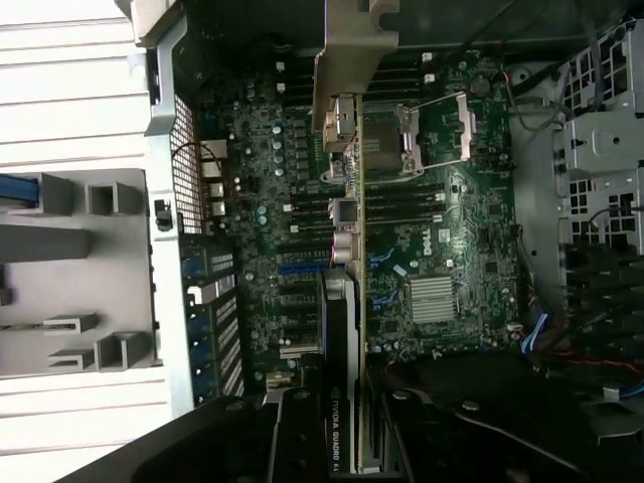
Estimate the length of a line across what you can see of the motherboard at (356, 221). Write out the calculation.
True size ≈ 29.2 cm
Edges: (226, 233), (513, 208)
Size in pixels = √((513 - 226)² + (233 - 208)²) = 288 px
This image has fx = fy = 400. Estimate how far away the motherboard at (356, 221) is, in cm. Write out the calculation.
Distance from the camera = focal length × true size / size in pixels = 400 × 29.2 / 288 = 40.6 cm
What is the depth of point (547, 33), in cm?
36.9
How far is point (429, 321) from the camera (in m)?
0.40
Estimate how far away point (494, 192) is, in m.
0.40
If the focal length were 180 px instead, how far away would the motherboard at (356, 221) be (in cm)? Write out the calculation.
Distance from the camera = focal length × true size / size in pixels = 180 × 29.2 / 288 = 18.2 cm
